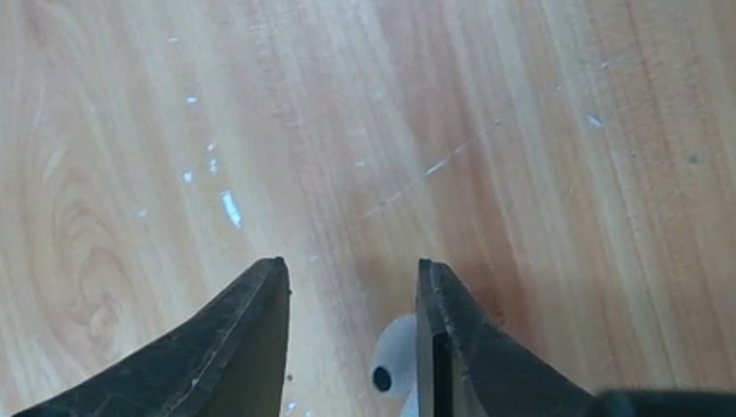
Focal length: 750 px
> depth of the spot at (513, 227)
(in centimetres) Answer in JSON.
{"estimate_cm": 15.5}
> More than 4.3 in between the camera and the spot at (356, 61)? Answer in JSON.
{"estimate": true}
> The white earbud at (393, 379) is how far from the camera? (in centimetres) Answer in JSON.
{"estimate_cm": 16.9}
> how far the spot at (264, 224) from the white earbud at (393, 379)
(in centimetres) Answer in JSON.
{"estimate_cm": 4.6}
